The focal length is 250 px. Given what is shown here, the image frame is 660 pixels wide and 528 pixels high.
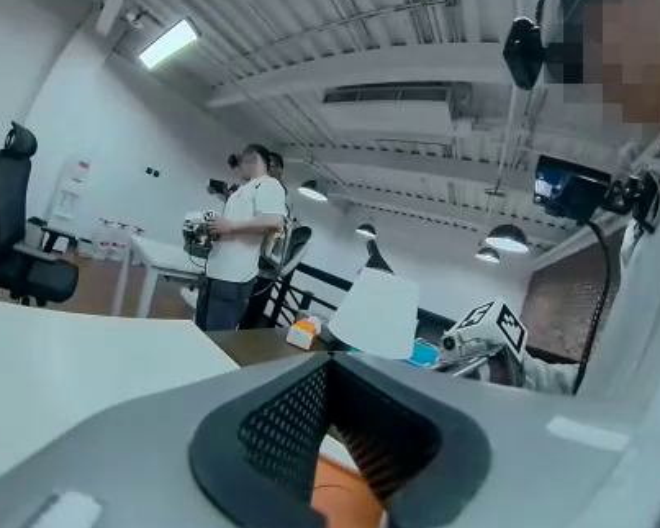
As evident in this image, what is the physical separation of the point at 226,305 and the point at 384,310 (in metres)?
0.977

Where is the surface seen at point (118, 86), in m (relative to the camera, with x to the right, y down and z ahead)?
(-2.565, -2.113, 1.958)

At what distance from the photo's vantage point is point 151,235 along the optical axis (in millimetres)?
2926

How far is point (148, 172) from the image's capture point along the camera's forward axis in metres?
2.655

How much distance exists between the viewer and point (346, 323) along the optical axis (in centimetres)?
58.0

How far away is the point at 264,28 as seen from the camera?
1.766 meters

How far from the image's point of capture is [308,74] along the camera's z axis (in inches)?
80.98

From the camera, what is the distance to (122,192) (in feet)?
8.037

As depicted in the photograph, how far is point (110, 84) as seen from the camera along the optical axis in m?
1.869

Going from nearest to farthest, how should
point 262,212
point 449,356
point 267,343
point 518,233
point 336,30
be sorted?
point 449,356, point 267,343, point 262,212, point 336,30, point 518,233

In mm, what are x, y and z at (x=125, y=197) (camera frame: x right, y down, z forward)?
(-2603, -800, 2505)

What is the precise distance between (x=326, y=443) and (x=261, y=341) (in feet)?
1.573

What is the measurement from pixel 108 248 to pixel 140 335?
10.074 ft

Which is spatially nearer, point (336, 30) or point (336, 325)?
point (336, 325)

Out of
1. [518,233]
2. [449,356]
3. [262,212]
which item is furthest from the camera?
[518,233]

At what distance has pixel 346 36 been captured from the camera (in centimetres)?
171.7

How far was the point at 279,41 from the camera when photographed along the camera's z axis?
190.8 centimetres

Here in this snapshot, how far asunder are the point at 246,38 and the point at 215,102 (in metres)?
1.171

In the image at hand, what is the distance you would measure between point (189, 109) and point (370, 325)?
3827mm

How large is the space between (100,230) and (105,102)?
5.170ft

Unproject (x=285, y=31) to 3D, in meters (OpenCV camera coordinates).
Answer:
(-0.408, -2.231, 1.779)

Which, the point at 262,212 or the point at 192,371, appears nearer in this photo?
the point at 192,371

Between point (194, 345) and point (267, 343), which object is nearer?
point (194, 345)
